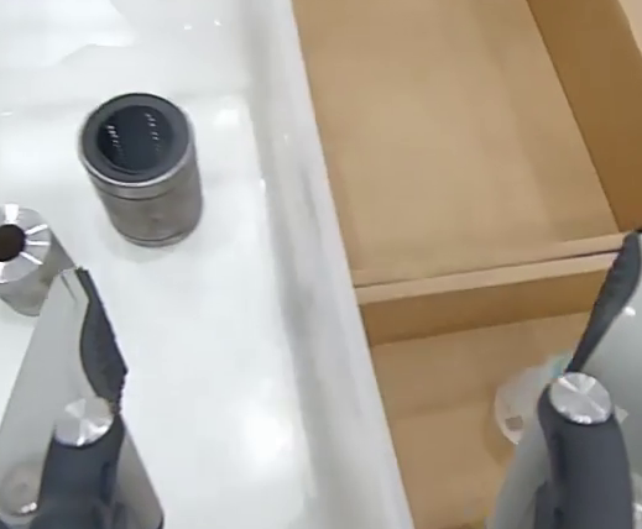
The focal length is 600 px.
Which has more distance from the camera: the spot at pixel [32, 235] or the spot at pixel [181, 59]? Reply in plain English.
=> My answer is the spot at pixel [181, 59].
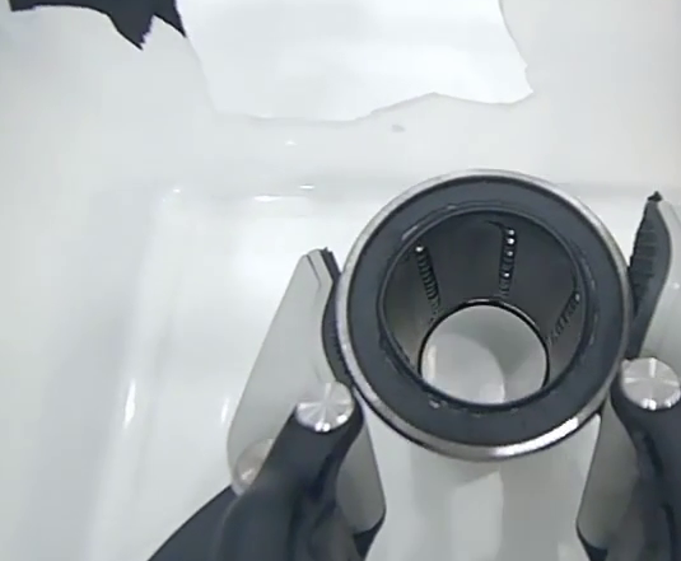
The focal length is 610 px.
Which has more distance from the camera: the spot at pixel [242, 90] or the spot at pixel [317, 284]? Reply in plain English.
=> My answer is the spot at pixel [242, 90].
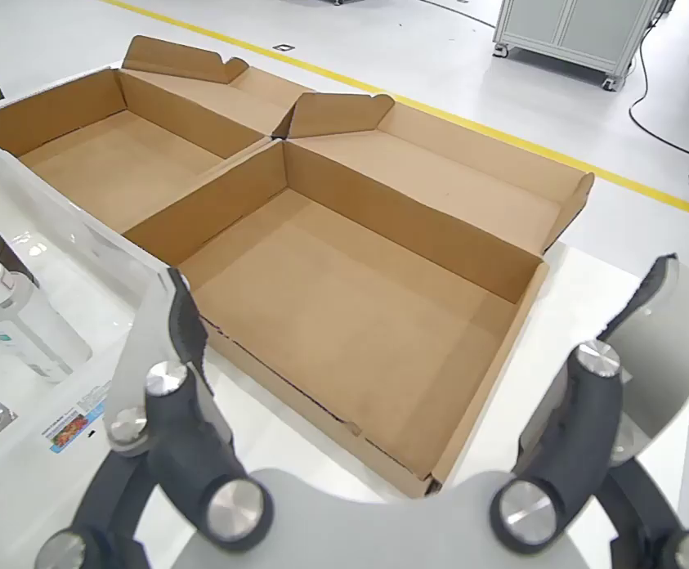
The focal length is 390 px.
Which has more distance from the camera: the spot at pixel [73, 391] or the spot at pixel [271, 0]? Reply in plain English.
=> My answer is the spot at pixel [271, 0].
